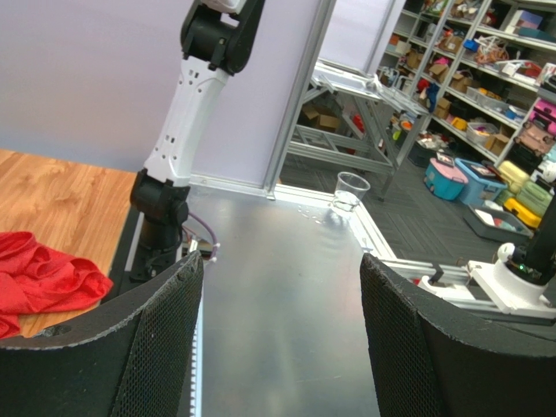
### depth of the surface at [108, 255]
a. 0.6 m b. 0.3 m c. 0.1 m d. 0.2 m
a.

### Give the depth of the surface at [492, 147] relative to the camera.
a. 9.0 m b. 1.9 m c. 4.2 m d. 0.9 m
c.

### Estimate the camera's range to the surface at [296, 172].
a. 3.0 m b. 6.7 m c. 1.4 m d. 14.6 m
a.

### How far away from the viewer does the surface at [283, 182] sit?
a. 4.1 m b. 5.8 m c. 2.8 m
c.

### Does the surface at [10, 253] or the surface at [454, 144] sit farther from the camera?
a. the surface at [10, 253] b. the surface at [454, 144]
b.

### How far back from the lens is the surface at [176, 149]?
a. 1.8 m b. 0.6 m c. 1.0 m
b.

